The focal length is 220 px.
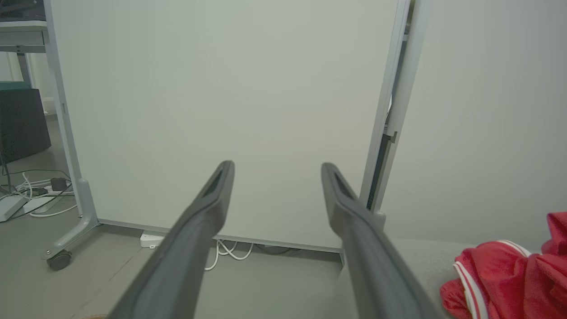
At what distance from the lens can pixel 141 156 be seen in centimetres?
71.8

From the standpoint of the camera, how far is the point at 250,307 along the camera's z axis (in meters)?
0.64

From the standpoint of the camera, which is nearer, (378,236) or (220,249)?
(378,236)

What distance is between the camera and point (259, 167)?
0.70 meters

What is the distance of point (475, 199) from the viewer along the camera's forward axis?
2.241 ft

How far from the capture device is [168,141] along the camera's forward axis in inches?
27.29

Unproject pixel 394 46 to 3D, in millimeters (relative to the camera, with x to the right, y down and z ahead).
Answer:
(285, -290, 559)

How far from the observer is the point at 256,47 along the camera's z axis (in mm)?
583

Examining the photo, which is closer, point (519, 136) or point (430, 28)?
point (430, 28)

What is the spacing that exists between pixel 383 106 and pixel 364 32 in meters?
0.20

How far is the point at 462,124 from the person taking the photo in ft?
2.00

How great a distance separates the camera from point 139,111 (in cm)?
66.7

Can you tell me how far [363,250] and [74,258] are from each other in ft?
3.47

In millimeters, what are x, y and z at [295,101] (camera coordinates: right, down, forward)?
(33, -165, 624)

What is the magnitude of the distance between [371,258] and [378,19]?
0.64m

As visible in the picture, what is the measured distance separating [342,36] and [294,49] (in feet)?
0.42

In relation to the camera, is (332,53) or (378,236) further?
(332,53)
